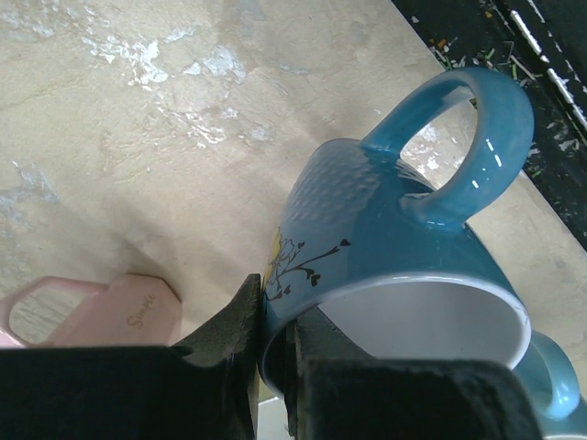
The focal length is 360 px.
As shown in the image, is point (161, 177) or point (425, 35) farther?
point (161, 177)

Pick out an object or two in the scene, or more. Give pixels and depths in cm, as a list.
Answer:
- light blue cup (385, 230): 9.6 cm

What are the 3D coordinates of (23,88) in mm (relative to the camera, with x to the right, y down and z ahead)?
(-171, -84, 220)

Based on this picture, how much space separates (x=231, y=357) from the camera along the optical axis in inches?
2.61

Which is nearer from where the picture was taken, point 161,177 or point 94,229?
point 161,177

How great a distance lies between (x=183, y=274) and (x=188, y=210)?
6.0 centimetres

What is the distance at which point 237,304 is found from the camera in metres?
0.107

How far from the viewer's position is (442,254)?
89 mm

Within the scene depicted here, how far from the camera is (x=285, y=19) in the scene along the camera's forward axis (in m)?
0.195

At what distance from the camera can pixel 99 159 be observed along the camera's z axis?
241mm

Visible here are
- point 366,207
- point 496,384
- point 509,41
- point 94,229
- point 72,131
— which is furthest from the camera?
point 94,229

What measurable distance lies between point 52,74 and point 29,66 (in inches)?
0.52

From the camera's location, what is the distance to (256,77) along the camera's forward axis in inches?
8.31

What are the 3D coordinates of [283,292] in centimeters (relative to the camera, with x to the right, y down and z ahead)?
(-0.4, 2.0, 10.0)

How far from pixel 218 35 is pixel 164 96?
50mm

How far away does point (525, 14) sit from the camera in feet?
0.617

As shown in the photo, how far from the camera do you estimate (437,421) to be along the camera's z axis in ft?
0.097

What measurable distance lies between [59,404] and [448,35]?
22.9 cm
